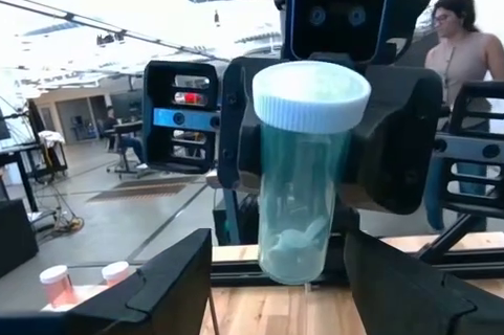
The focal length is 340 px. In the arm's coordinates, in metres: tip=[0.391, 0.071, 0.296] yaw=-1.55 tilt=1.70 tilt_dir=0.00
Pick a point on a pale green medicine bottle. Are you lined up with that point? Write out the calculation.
Pale green medicine bottle: at (303, 175)
Spot straight below the gripper: (288, 271)
Gap right in the image ≈ 0.007 m
Gap up in the image ≈ -0.018 m (measured in the arm's xy plane; from this camera angle, the point appears above the landing spot)
Image right, in the arm's axes = (cos(yaw), sin(yaw)) = (cos(-1.55), sin(-1.55)) = (0.021, -1.000)
Image up, in the arm's axes = (-sin(yaw), cos(yaw)) = (1.000, 0.021)
Move = gap right * image right + gap up * image up = 0.007 * (0.021, -1.000) + (-0.018) * (1.000, 0.021) = (-0.018, -0.007) m
New position = tip + move = (0.391, 0.071) + (-0.018, -0.007) = (0.373, 0.064) m
Distance to move = sqrt((-0.018)^2 + (-0.007)^2) = 0.019 m
Lined up (within 0.02 m)? 0.019 < 0.02, so yes
